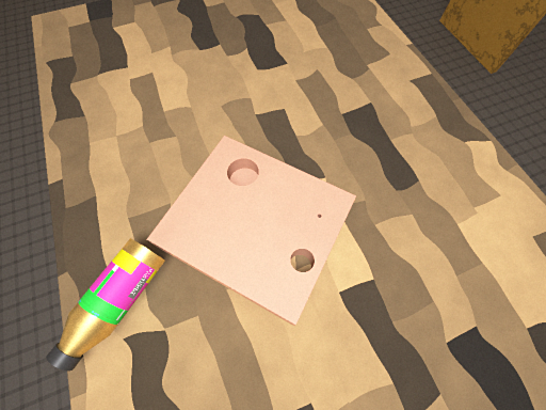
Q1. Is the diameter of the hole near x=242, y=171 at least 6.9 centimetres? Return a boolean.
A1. False

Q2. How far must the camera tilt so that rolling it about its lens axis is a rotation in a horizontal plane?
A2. 24 degrees

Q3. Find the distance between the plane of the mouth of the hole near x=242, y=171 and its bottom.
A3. 2.5 centimetres

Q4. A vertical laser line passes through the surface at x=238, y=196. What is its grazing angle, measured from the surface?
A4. 90 degrees

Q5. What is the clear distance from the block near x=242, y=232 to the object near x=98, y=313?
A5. 0.9 centimetres

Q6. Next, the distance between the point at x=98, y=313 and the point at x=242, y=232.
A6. 17.3 centimetres

